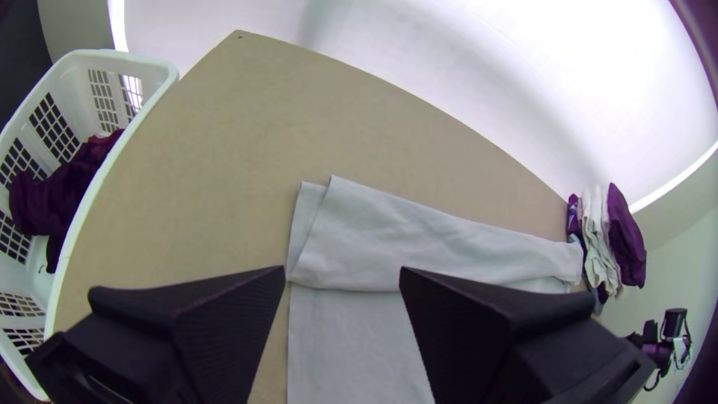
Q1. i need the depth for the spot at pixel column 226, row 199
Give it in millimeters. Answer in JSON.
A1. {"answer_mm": 253}

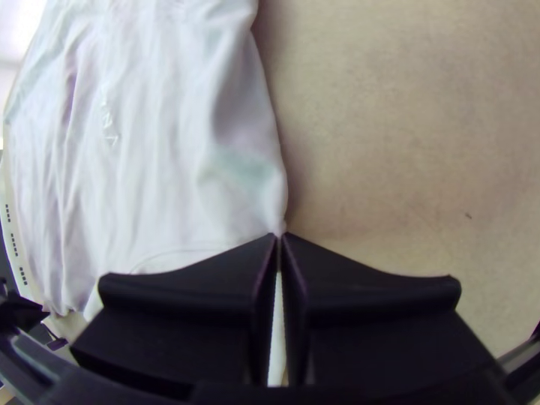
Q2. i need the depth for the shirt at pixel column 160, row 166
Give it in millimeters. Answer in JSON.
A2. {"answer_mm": 145}

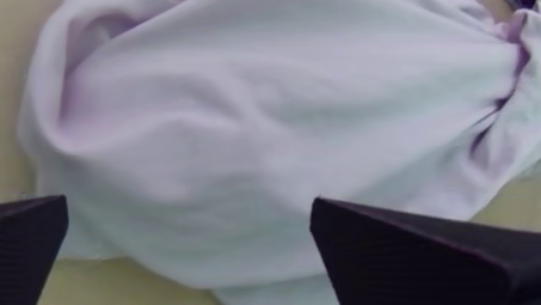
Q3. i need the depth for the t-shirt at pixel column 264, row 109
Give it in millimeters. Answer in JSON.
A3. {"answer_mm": 185}

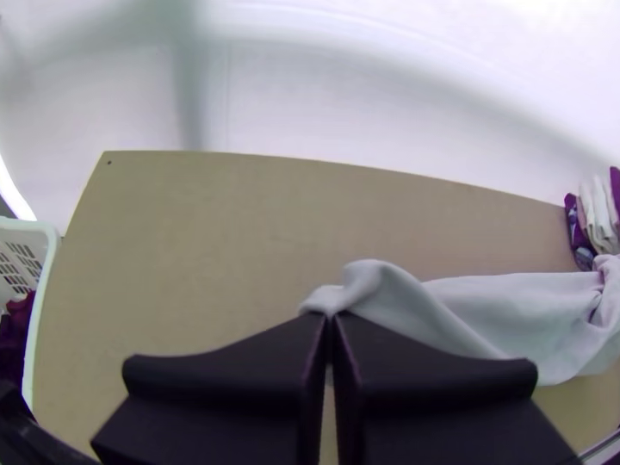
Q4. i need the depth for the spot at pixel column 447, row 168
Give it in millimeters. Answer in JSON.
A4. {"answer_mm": 539}

